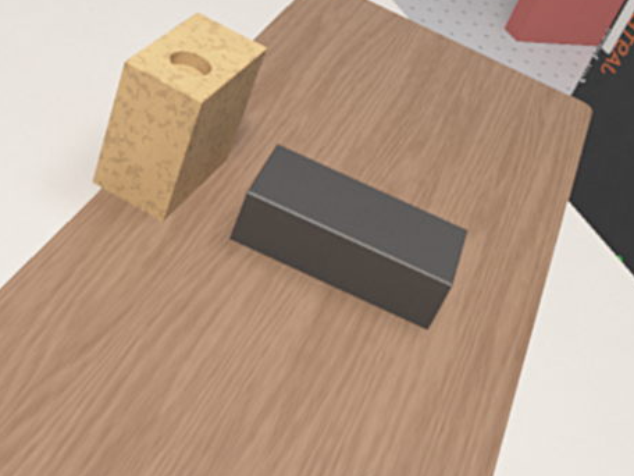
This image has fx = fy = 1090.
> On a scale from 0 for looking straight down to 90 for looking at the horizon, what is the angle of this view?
about 54 deg
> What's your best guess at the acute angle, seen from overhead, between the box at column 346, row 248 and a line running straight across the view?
about 16 deg
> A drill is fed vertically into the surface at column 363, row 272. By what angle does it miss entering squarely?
about 90 deg
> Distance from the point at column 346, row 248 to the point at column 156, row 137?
about 10 cm
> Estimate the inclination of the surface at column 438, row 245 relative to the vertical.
about 90 deg
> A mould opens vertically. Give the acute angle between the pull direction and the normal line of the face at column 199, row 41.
about 0 deg
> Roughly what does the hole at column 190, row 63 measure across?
about 2 cm
